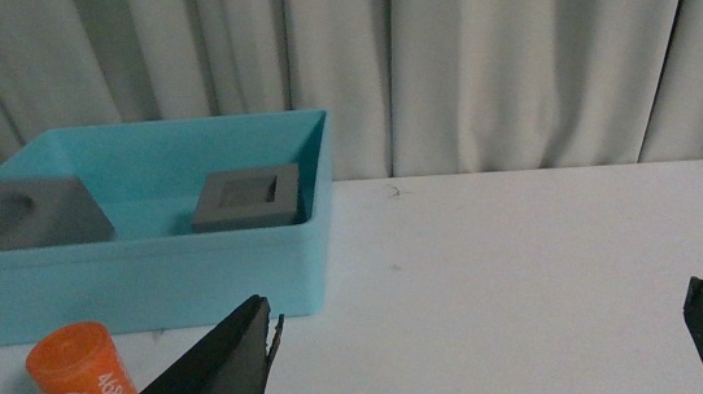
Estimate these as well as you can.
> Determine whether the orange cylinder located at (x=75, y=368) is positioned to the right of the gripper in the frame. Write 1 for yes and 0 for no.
0
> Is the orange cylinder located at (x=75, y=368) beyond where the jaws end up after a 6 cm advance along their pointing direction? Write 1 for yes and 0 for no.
1
